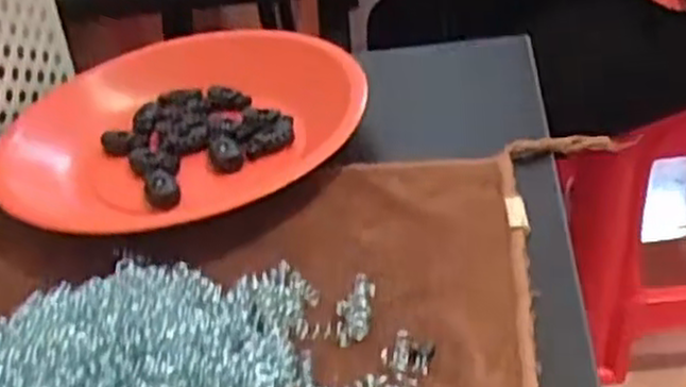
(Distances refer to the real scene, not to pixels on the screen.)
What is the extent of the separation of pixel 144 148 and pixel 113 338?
0.164 metres

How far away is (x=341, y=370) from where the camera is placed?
0.308m

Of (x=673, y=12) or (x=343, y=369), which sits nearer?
(x=343, y=369)

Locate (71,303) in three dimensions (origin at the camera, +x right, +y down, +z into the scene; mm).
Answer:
(-101, 41, 305)

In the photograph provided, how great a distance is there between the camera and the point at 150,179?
0.415 metres

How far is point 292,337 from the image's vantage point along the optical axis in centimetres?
31.9

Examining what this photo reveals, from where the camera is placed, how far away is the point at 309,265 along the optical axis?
35.6 centimetres

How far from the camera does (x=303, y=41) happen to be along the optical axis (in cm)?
47.9

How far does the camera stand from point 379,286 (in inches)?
13.40

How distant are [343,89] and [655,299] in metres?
0.802

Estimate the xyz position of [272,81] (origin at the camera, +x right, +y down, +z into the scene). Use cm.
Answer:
(-4.2, -6.6, 48.2)

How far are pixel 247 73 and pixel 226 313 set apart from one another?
0.206 m

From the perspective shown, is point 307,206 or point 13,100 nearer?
point 307,206

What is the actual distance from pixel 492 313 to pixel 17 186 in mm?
231

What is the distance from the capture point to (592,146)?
39.7 cm

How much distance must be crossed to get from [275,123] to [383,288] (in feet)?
0.448

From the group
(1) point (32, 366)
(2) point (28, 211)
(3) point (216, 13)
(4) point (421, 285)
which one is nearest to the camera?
(1) point (32, 366)

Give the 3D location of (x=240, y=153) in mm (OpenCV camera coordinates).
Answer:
(-53, -21, 423)

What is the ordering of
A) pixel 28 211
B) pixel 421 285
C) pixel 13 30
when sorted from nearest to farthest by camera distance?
1. pixel 421 285
2. pixel 28 211
3. pixel 13 30

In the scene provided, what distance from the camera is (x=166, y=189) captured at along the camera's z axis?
15.96 inches

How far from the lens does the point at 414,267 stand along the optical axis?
34.6 centimetres

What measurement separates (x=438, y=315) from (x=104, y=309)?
0.127m

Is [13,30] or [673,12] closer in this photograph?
[13,30]
